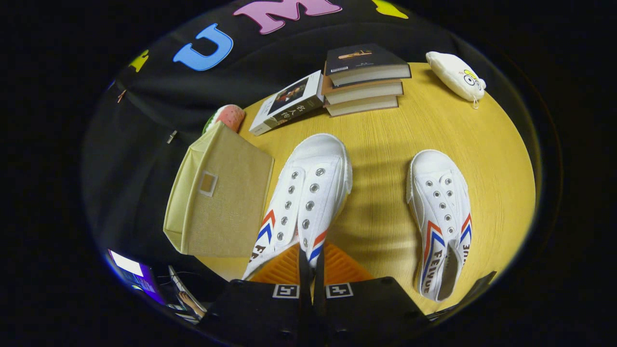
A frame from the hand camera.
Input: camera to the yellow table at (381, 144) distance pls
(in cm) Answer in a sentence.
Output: The depth is 26.9 cm.
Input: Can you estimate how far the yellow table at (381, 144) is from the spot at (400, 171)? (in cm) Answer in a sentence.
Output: It's about 7.3 cm.
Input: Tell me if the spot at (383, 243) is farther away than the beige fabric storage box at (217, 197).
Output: no
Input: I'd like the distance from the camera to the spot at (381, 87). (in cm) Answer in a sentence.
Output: It's 24.1 cm away.
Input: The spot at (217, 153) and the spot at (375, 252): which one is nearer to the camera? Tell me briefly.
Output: the spot at (375, 252)
